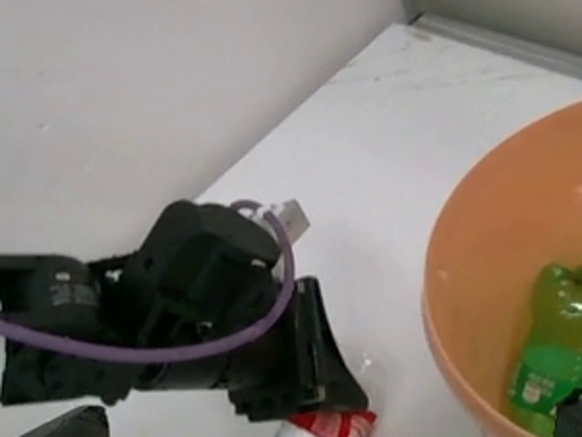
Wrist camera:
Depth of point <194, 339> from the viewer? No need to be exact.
Approximately 46 centimeters.
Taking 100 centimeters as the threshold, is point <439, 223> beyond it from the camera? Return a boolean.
false
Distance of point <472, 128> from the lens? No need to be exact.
81 centimeters from the camera.
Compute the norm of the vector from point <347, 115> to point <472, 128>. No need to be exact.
Estimated: 16 centimeters.
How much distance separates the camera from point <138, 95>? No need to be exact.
About 84 centimeters.
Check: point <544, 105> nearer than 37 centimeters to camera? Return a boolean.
false
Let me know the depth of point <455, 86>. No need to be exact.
Close to 87 centimeters.
